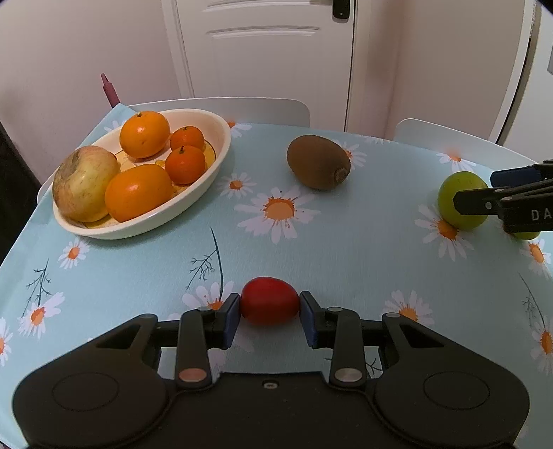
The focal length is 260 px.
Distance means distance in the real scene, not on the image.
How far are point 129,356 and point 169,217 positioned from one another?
14.8cm

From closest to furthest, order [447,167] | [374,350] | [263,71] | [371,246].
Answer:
[374,350], [371,246], [447,167], [263,71]

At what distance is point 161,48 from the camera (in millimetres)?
920

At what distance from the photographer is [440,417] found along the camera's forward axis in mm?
37

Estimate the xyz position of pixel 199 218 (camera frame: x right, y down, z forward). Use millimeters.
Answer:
(-65, -6, 219)

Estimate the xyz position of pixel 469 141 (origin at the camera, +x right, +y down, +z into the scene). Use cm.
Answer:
(23.8, -10.6, 25.0)

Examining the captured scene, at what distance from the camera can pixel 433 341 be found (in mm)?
72

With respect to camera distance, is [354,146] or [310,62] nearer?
[354,146]

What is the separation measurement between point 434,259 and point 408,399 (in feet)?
0.552

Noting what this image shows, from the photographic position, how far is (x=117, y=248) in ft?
0.660

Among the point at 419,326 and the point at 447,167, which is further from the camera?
the point at 447,167

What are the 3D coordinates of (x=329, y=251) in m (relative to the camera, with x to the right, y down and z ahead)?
(0.039, 0.020, 0.193)

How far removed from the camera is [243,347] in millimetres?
149

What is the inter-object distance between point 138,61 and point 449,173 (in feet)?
3.688

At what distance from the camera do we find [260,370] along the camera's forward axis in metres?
0.140

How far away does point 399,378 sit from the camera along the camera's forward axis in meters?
0.054

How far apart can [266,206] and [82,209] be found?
0.161 meters

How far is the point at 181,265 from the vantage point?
18.9 centimetres

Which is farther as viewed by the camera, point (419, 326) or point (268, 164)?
point (268, 164)

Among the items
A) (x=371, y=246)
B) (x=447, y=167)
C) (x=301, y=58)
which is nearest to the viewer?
(x=371, y=246)

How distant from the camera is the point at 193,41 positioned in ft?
3.141

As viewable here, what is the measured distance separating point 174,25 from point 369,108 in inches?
38.63

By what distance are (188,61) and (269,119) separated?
107.4cm
